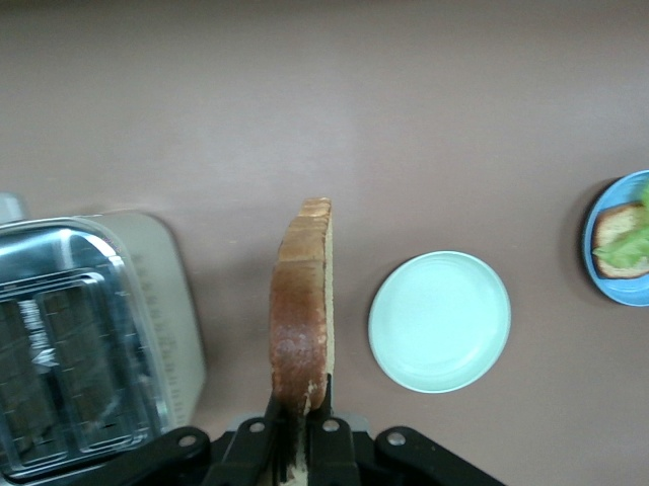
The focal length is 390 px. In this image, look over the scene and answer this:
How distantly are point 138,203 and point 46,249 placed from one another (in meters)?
0.188

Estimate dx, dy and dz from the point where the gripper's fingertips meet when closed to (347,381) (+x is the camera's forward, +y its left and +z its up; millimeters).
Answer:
(381, -37, -124)

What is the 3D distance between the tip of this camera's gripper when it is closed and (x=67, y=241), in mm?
248

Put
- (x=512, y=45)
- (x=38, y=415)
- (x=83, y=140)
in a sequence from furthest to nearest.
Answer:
(x=512, y=45) > (x=83, y=140) > (x=38, y=415)

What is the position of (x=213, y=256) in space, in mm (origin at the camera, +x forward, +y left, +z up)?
(501, 146, -12)

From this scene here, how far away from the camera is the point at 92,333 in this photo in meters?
0.355

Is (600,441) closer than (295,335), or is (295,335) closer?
(295,335)

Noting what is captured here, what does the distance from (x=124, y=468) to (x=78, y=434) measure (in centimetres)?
30.0

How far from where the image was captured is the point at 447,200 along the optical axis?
0.536 m

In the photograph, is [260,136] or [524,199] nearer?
[260,136]

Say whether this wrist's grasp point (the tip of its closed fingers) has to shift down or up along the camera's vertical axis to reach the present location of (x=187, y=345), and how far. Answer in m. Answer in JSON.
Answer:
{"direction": "down", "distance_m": 0.046}

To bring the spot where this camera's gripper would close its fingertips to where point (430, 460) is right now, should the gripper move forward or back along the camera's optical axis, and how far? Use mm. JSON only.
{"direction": "back", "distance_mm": 65}

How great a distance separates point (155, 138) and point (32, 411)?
0.311 m

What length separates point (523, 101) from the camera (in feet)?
1.754

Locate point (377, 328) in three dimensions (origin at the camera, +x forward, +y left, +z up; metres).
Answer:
(0.530, -0.067, -0.109)

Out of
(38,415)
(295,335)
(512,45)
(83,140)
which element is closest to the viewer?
(295,335)

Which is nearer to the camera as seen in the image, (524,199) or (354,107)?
(354,107)

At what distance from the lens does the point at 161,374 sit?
1.123 ft

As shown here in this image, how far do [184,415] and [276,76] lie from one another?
400mm

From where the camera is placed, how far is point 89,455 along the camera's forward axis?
0.329m

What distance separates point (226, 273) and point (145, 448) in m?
0.408

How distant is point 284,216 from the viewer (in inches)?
20.00

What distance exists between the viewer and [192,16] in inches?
18.32

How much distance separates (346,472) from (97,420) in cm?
34.5

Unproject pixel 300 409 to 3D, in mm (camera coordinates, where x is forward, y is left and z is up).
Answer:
(132, 9, -55)

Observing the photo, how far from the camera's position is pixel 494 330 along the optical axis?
1.815 feet

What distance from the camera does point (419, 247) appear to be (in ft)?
1.764
